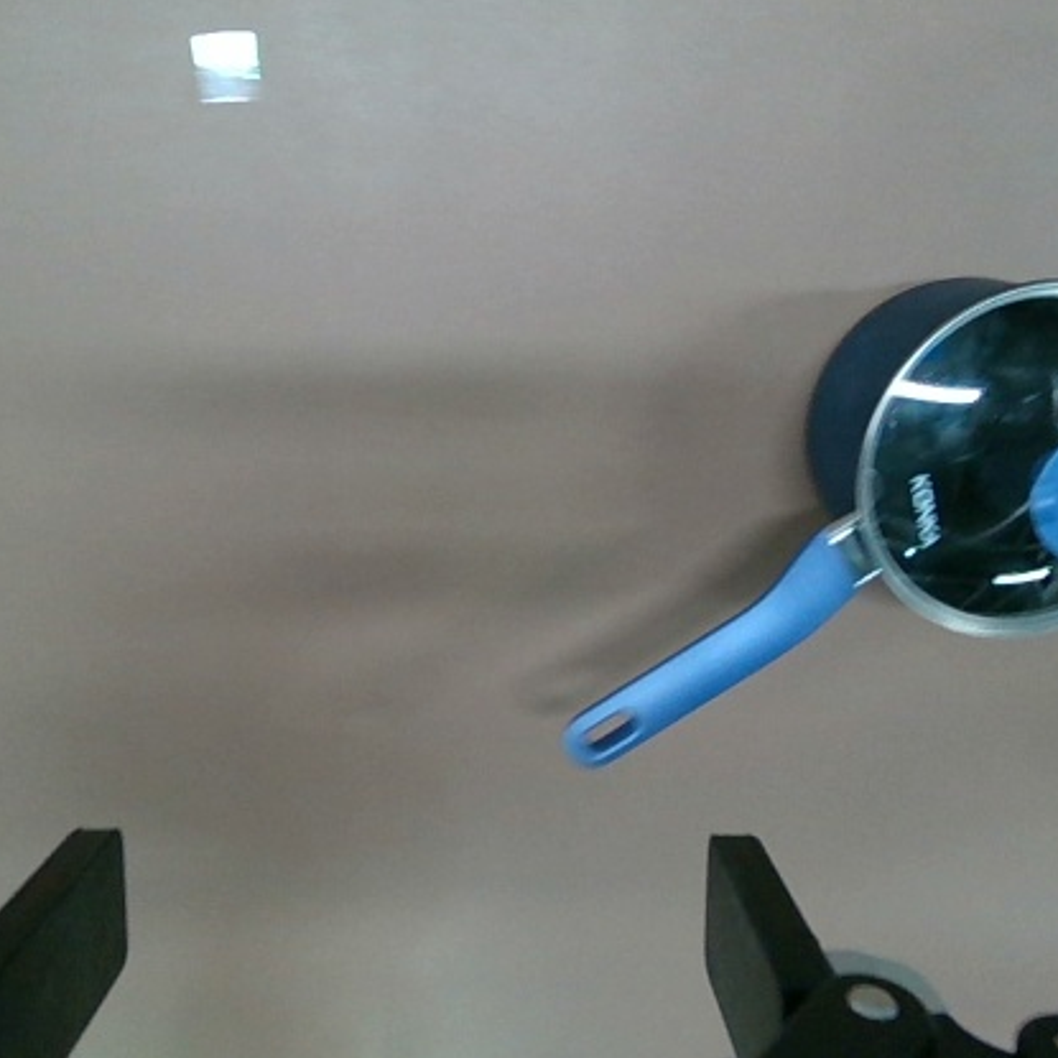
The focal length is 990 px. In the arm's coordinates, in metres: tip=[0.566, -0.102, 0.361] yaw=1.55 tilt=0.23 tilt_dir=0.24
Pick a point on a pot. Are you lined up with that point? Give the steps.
Pot: pixel (1010, 457)
Spot straight below the gripper: (417, 384)
Offset right in the picture ≈ 0.264 m
Offset up in the picture ≈ -0.021 m
Picture right, in the arm's axes = (cos(yaw), sin(yaw)) = (cos(1.55), sin(1.55)) = (0.021, 1.000)
Picture up, in the arm's axes = (-sin(yaw), cos(yaw)) = (-1.000, 0.021)
Move = offset right * picture right + offset up * picture up = 0.264 * (0.021, 1.000) + (-0.021) * (-1.000, 0.021) = (0.027, 0.264) m
Target = tip + move = (0.566, -0.102) + (0.027, 0.264) = (0.593, 0.162) m
Distance to move = sqrt(0.027^2 + 0.264^2) = 0.265 m
Lined up (within 0.02 m)? 0.265 >= 0.02, so no
